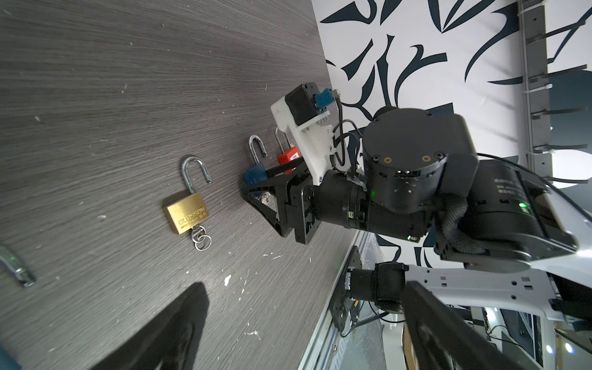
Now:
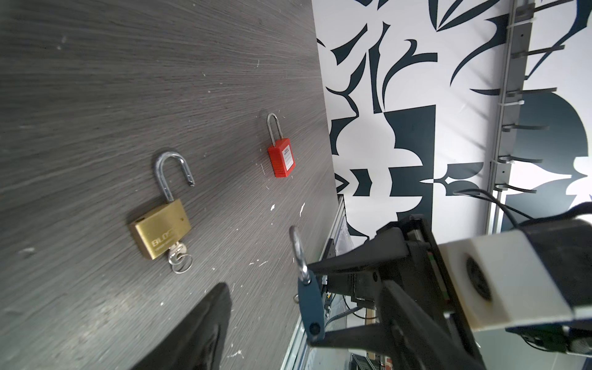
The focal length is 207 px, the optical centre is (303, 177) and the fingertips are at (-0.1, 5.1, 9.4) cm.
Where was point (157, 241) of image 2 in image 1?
[182, 220]
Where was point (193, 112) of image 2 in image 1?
[210, 128]
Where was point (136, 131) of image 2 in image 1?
[168, 142]
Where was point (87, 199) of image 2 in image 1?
[137, 187]
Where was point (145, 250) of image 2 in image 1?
[174, 227]
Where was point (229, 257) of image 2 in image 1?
[243, 245]
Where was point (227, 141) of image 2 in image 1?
[240, 150]
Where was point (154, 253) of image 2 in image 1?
[180, 230]
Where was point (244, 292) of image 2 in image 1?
[259, 279]
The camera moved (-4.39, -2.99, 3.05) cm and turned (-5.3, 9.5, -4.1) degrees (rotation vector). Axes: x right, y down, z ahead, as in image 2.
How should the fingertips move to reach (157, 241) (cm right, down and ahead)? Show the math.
Same point in image 1: (182, 220)
Lens distortion: small
Without the rotation = (182, 220) rotated by (5.3, -9.5, 4.1) degrees = (130, 193)
Shift in y = 193 - 241 = -48 px
Pixels from centre = 193 - 177 = 16 px
Depth = (focal length · move down - pixels from centre · move ahead) / shift = (207 · (-2.99) - 16 · 3.05) / (-48) = (-618.93 - 48.8) / (-48) = -667.73 / (-48) = 13.9 cm
Right of the camera ≈ -9.9 cm
Down from the camera ≈ 4.0 cm
Offset = (right, down, depth) - fingertips = (-9.9, 4.0, 13.9) - (-0.1, 5.1, 9.4) = (-9.8, -1.1, 4.5) cm
Between the fingers? no
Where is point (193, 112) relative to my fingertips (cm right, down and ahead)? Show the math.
Same point in image 1: (210, 128)
Lens distortion: small
Without the rotation = (210, 128) rotated by (5.3, -9.5, 4.1) degrees = (166, 93)
Shift in x = 166 - 193 = -27 px
Pixels from centre = 166 - 303 = -137 px
Depth = (focal length · move right - pixels from centre · move ahead) / shift = (207 · (-4.39) - (-137) · 3.05) / (-27) = (-908.73 - (-417.85)) / (-27) = -490.88 / (-27) = 18.2 cm
Right of the camera ≈ -9.7 cm
Down from the camera ≈ -5.4 cm
Offset = (right, down, depth) - fingertips = (-9.7, -5.4, 18.2) - (-0.1, 5.1, 9.4) = (-9.6, -10.5, 8.8) cm
Between the fingers? no
